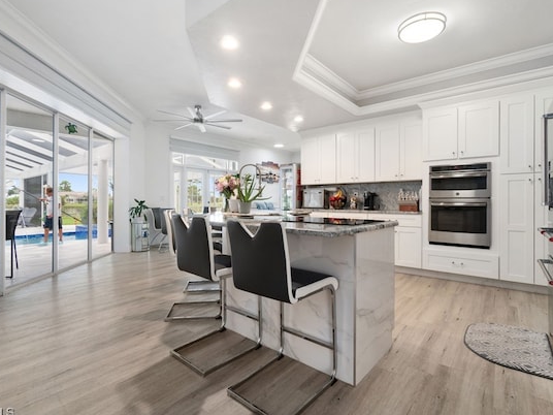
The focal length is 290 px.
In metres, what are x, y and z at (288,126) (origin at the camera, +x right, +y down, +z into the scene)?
(0.21, -1.48, 5.25)

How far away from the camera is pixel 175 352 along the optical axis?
6.57 feet

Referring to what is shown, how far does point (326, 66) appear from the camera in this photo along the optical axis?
3721 mm

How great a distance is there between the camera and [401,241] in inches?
168

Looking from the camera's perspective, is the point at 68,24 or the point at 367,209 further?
the point at 367,209

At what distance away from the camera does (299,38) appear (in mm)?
2363

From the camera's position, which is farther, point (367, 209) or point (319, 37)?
point (367, 209)

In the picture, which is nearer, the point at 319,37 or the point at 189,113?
the point at 319,37

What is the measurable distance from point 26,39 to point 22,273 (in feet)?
9.44

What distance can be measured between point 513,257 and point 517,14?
2.56 metres

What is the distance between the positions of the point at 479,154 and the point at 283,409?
146 inches

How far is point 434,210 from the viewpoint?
12.9ft

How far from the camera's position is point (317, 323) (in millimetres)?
1834

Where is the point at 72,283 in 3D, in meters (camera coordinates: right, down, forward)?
(-2.62, 0.97, 3.67)

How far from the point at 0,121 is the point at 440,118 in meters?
5.39

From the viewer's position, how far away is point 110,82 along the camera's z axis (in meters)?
4.38

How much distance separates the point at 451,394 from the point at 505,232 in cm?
270

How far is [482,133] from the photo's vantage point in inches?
142

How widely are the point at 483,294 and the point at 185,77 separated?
15.7 feet

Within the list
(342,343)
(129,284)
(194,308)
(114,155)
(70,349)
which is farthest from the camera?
(114,155)

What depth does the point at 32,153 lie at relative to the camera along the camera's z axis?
12.8ft

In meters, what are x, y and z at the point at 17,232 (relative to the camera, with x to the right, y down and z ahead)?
(-3.34, 0.32, 3.66)

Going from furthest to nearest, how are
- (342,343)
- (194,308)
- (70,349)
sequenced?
(194,308) > (70,349) > (342,343)
